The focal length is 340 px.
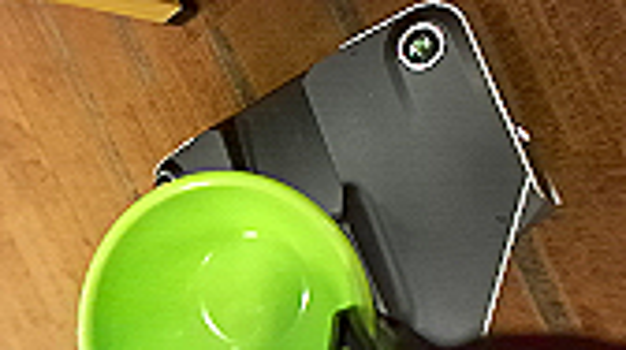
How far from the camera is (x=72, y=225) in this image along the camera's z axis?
4.680ft

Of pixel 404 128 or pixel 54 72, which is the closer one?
pixel 404 128

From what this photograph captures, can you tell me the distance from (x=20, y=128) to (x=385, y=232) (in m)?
1.68

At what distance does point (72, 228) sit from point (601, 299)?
1756 mm

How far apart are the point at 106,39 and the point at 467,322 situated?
1.24 meters

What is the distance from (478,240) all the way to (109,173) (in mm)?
1255

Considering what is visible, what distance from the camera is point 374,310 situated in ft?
0.43

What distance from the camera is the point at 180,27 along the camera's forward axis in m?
0.92

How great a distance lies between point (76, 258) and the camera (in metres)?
1.47

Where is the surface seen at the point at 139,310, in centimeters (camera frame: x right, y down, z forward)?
(-8.1, 6.5, 15.9)

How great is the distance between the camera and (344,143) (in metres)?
0.49

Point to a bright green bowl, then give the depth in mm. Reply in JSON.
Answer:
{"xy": [217, 266], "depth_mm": 174}

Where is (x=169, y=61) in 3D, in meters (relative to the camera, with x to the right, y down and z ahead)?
(-0.412, -0.329, 0.972)

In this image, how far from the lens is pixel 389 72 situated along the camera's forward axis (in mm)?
442

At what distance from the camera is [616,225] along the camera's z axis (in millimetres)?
589

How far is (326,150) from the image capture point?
1.756 feet

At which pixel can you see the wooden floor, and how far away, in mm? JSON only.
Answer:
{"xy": [65, 139], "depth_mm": 1312}

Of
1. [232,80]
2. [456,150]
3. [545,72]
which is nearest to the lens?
[456,150]

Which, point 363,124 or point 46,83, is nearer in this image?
point 363,124
